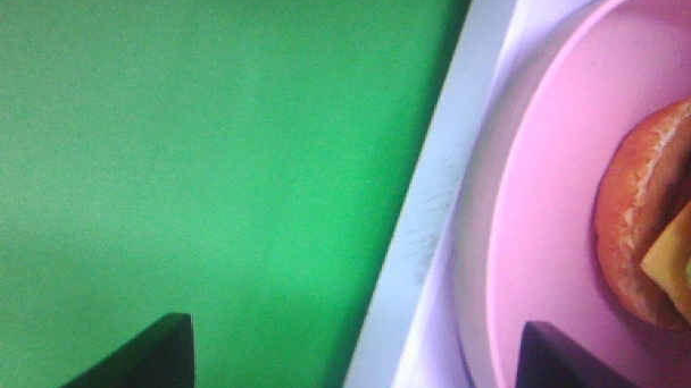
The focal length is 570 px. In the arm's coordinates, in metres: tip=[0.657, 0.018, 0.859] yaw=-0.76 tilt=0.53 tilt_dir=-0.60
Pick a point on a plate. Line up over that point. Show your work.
Plate: pixel (644, 49)
Where the gripper would land: (208, 222)
Gap right in the picture ≈ 0.171 m
Gap up in the picture ≈ 0.064 m
Picture right, in the arm's axes = (cos(yaw), sin(yaw)) = (cos(-0.76), sin(-0.76)) = (0.725, -0.689)
Picture up, in the arm's axes = (-sin(yaw), cos(yaw)) = (0.689, 0.725)
Move = gap right × picture right + gap up × picture up = 0.171 × (0.725, -0.689) + 0.064 × (0.689, 0.725) = (0.168, -0.071) m
New position = tip + move = (0.657, 0.018) + (0.168, -0.071) = (0.825, -0.053) m
Length of the move = √(0.168² + (-0.071)²) = 0.182 m
Lined up before the move (within 0.02 m)? 0.182 ≥ 0.02, so no
